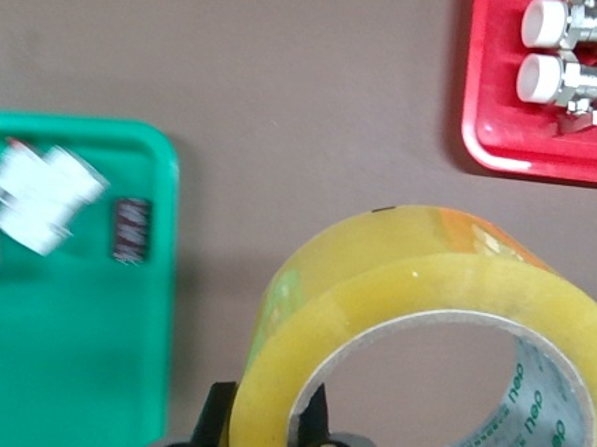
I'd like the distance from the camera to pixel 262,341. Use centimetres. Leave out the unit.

13.5

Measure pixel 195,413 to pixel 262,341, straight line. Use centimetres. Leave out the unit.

37.0

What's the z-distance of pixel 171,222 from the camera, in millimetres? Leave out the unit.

432

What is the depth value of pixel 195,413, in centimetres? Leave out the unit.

46.9

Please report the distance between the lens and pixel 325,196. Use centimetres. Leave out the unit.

47.1

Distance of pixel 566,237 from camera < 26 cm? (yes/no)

no

